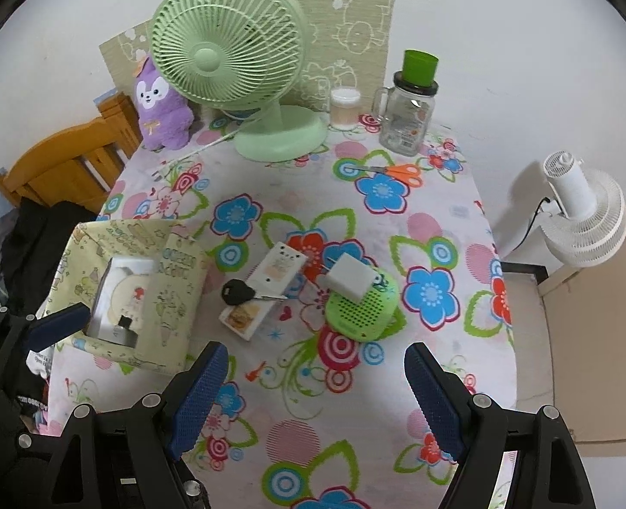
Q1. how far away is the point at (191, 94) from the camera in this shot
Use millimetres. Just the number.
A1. 294

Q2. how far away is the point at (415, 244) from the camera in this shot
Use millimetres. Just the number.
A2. 345

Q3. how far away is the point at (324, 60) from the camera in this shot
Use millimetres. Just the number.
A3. 417

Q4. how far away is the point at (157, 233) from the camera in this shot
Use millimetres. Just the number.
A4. 269

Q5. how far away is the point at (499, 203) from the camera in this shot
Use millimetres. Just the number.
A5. 692

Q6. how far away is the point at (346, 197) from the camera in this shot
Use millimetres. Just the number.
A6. 388

